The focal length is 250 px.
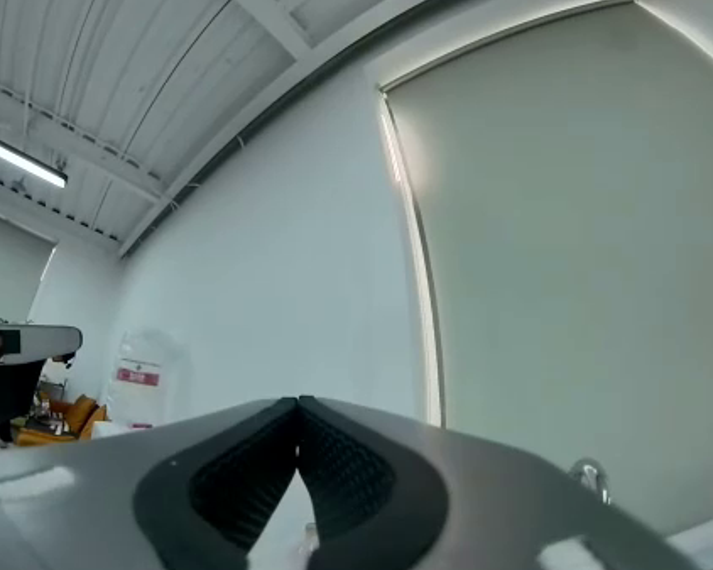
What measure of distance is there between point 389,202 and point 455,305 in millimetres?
333

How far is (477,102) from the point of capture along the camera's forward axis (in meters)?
0.85

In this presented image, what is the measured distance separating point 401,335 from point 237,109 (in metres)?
1.86

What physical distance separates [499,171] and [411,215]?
12.27 inches

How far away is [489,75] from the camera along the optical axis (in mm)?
855

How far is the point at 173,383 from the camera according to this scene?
3.255 ft

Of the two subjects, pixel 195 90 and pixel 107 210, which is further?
pixel 107 210

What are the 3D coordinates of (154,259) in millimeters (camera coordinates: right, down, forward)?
(-1883, -226, 1924)

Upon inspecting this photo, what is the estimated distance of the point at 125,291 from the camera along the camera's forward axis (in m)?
2.29

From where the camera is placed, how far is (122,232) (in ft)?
8.87

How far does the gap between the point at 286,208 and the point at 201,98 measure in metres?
1.30

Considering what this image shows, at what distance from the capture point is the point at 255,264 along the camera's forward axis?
0.95 m

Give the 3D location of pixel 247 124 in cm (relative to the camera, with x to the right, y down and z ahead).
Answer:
(-68.1, -107.1, 139.9)

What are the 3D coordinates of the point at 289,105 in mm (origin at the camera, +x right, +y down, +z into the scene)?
(-391, -1174, 1407)

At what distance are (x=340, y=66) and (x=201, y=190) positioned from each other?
143.9cm

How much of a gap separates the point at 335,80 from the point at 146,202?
99.06 inches

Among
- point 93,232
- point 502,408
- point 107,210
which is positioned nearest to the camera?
point 502,408

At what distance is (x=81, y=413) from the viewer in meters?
1.43

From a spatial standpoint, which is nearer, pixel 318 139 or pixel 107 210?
pixel 318 139

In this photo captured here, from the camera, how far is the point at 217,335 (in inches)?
36.69

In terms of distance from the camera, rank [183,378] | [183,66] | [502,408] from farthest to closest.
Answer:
[183,66]
[183,378]
[502,408]

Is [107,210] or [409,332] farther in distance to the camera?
[107,210]

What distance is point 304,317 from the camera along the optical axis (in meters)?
0.72
